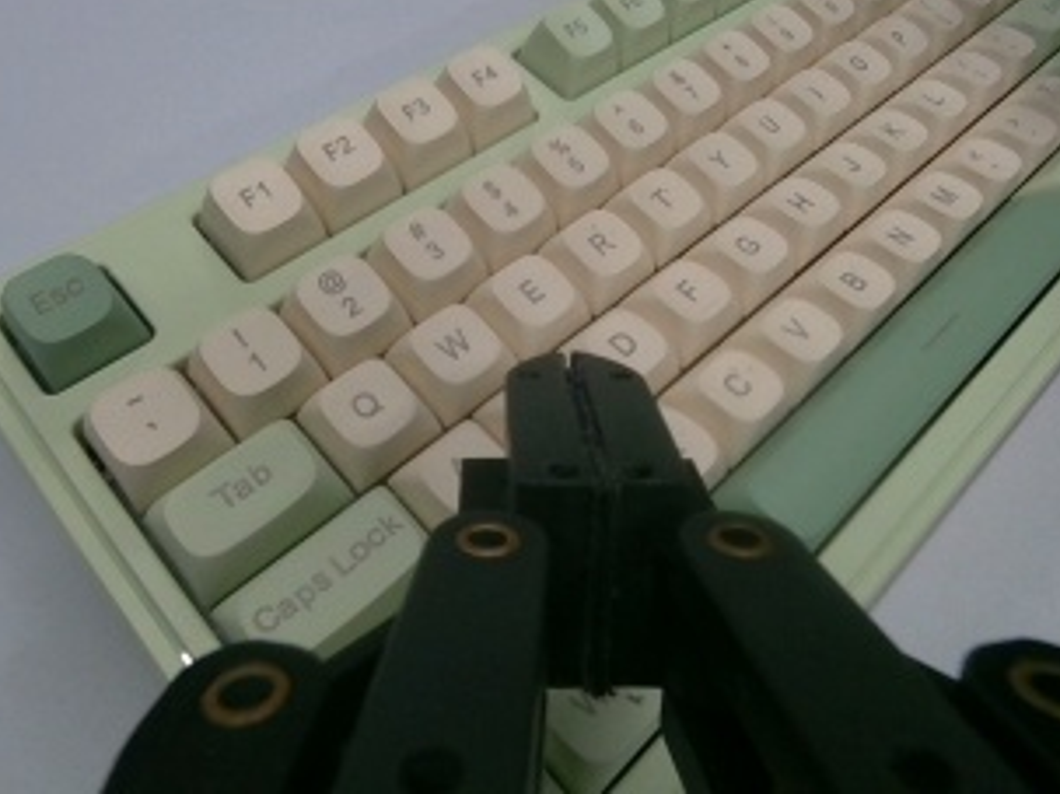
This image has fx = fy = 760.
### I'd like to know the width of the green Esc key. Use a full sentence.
Width-wise, the green Esc key comes in at 1.7 cm.

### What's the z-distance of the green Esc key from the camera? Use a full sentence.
Seen from the camera, the green Esc key lies at a depth of 12.3 cm.

